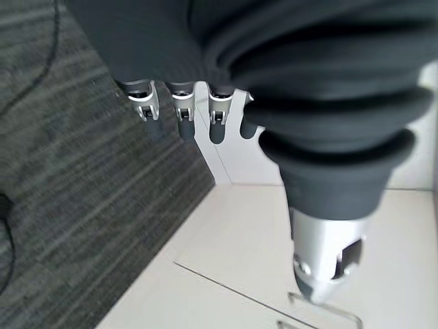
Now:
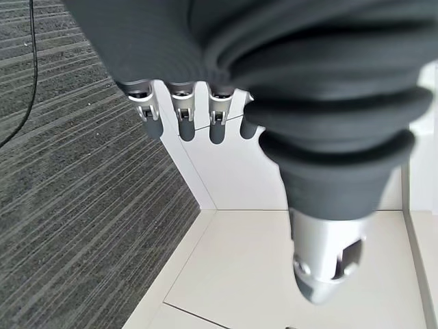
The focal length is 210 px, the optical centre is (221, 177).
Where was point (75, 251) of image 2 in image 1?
[94, 205]
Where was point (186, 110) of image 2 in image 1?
on the gripper
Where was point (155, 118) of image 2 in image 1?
on the gripper
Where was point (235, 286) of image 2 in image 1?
[243, 252]
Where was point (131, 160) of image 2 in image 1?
hidden
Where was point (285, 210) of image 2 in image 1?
hidden
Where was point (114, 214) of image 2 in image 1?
[132, 176]
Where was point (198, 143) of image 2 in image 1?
hidden
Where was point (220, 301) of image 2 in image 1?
[227, 264]
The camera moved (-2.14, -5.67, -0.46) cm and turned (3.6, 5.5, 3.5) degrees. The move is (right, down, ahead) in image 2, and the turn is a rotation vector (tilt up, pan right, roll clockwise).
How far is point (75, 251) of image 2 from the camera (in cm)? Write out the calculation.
In image 1: (94, 205)
Lens distortion: small
Corrected for the turn = (94, 205) rotated by (-3.6, -5.5, -3.5) degrees = (65, 230)
Shift in y = 230 - 251 = -21 px
Pixels from centre = 230 - 177 = 53 px
Depth = (focal length × move down - pixels from centre × move ahead) / shift = (210 × (-5.67) - 53 × (-0.46)) / (-21) = (-1190.7 - (-24.38)) / (-21) = -1166.32 / (-21) = 55.5 cm
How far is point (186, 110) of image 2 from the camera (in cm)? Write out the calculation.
In image 1: it moves with the camera, so can't triangulate
Estimated depth ≈ 17.3 cm
